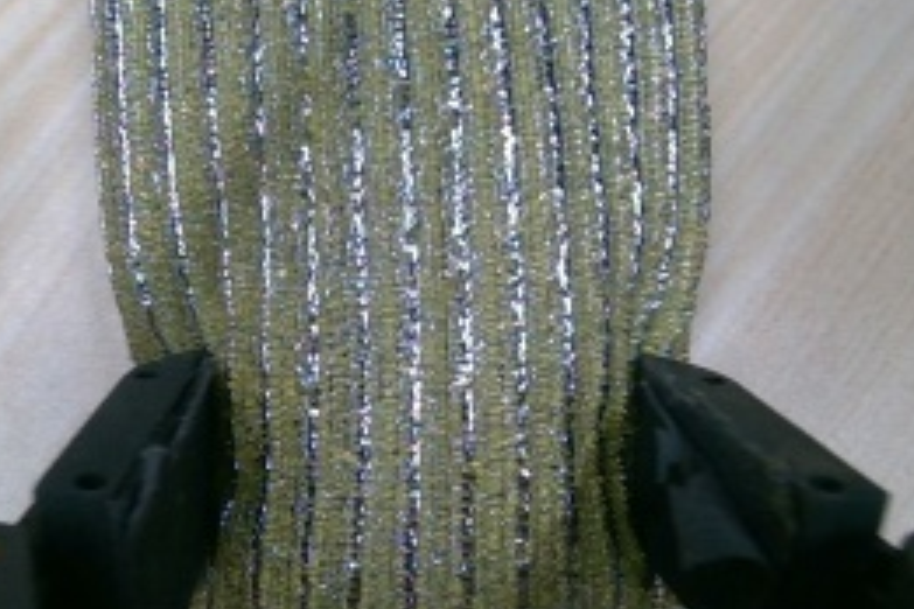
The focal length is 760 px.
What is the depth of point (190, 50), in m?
0.096
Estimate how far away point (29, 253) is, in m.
0.114
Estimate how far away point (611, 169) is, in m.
0.094
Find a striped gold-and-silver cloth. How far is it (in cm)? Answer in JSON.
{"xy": [404, 124], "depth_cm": 9.3}
